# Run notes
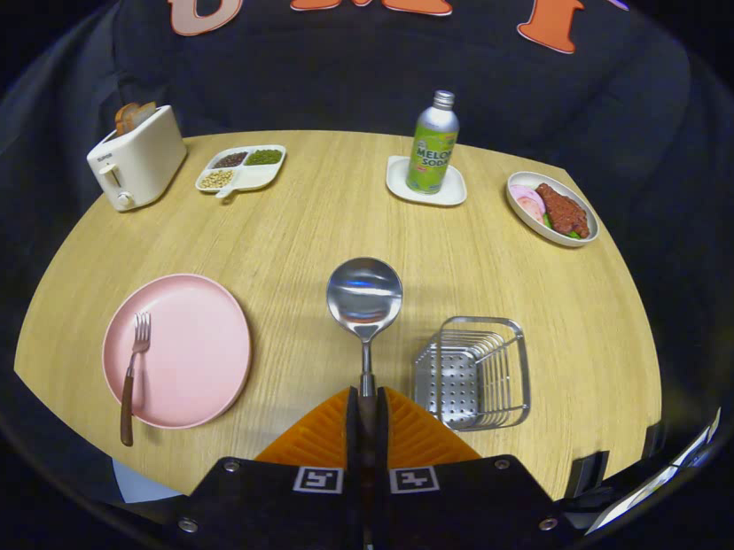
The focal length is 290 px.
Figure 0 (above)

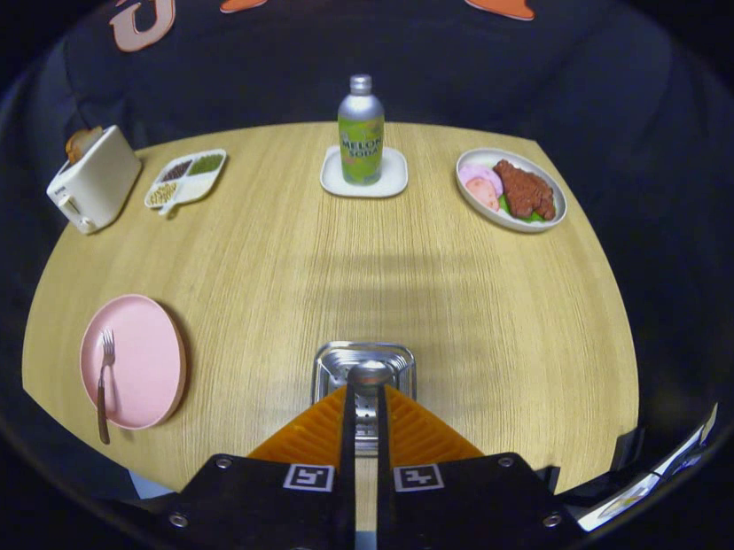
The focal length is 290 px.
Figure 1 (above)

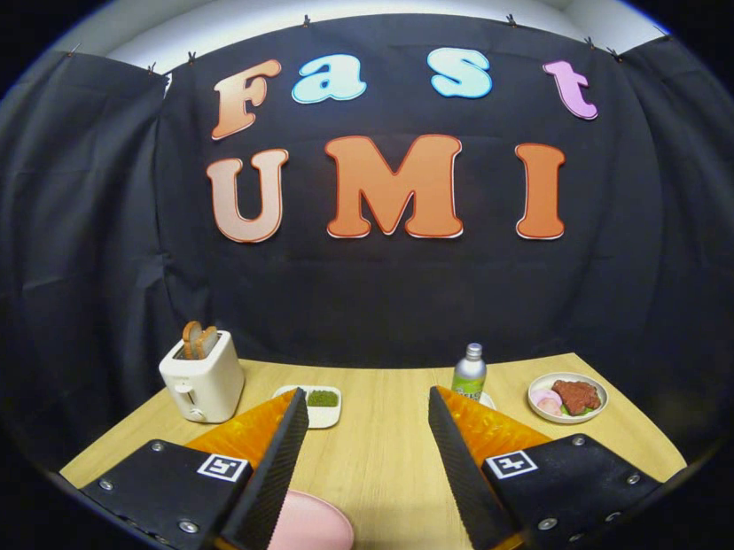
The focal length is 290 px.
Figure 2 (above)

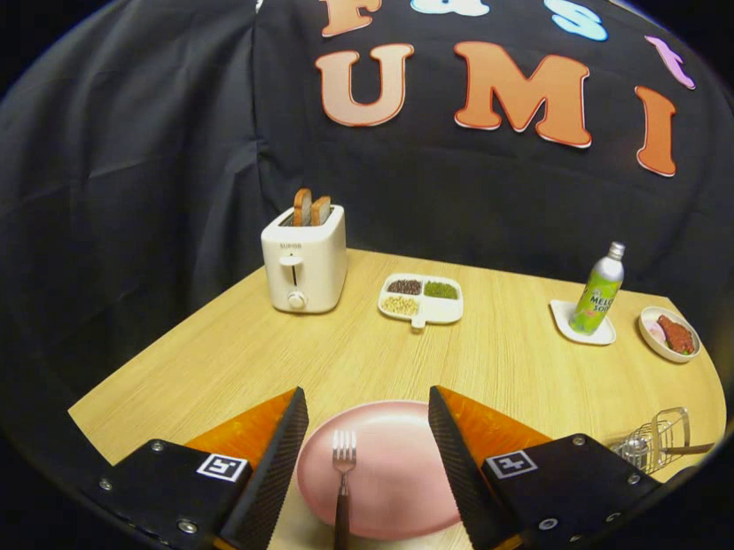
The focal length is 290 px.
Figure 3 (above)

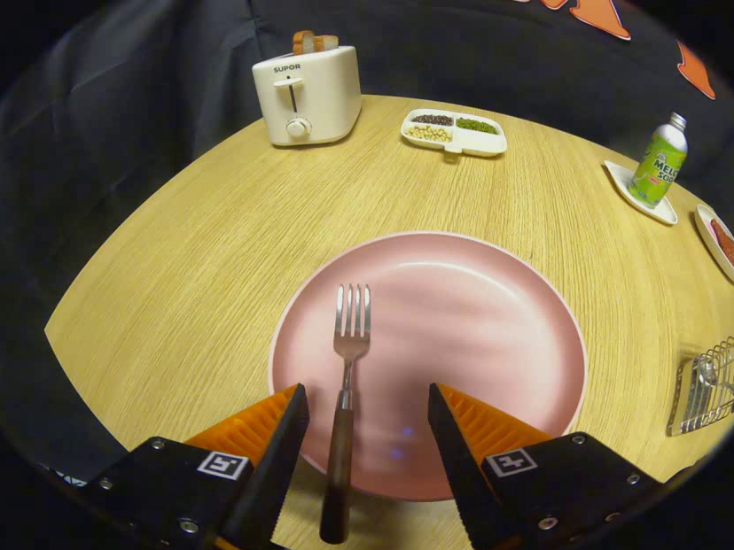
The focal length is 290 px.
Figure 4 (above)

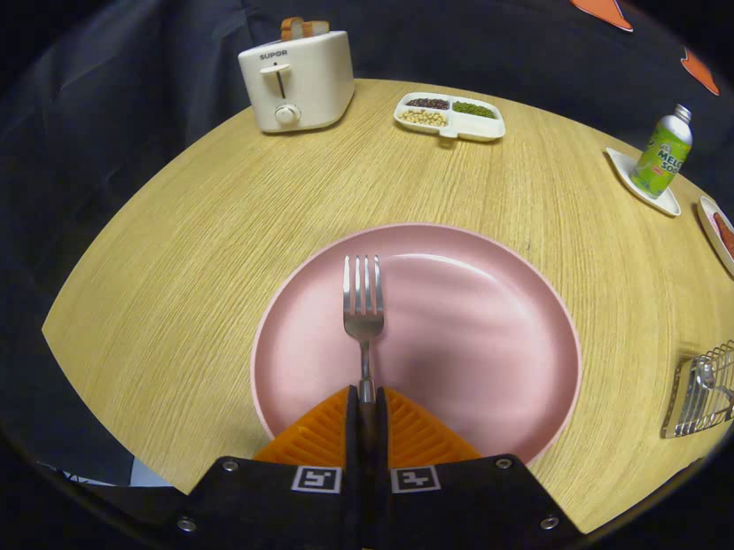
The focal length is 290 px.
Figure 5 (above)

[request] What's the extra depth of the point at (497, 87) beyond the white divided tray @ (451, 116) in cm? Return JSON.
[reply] {"result_cm": 13.5}
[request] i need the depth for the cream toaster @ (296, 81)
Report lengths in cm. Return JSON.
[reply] {"result_cm": 27.0}
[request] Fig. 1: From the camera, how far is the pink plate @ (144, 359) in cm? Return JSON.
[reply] {"result_cm": 27.0}
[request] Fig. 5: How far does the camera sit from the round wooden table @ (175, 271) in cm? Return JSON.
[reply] {"result_cm": 23.0}
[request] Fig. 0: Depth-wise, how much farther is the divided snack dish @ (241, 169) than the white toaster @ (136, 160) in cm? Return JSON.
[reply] {"result_cm": 13.1}
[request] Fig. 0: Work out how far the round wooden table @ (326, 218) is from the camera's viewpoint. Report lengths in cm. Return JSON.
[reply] {"result_cm": 40.9}
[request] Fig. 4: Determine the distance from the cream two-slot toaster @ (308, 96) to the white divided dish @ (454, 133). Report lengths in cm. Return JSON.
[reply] {"result_cm": 21.3}
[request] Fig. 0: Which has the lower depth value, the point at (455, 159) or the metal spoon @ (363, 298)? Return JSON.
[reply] {"result": "metal spoon @ (363, 298)"}
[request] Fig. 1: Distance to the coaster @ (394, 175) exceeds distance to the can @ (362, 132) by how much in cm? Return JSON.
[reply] {"result_cm": 11.1}
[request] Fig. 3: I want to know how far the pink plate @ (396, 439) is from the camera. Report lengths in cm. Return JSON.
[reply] {"result_cm": 26.2}
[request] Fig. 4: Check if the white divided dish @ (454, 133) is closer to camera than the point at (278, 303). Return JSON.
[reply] {"result": false}
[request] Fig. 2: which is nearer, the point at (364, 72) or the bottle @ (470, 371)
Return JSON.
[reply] {"result": "bottle @ (470, 371)"}
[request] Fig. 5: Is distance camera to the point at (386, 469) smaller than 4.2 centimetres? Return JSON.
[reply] {"result": false}
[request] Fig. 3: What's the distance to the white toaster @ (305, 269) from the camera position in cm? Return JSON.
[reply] {"result_cm": 45.4}
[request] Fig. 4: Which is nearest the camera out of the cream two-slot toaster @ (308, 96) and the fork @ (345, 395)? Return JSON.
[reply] {"result": "fork"}
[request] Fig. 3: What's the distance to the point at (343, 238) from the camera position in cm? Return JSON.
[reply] {"result_cm": 56.8}
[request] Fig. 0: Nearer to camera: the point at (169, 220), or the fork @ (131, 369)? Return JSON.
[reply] {"result": "fork @ (131, 369)"}
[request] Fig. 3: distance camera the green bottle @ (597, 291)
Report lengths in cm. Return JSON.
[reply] {"result_cm": 37.4}
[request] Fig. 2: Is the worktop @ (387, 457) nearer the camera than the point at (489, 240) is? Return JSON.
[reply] {"result": true}
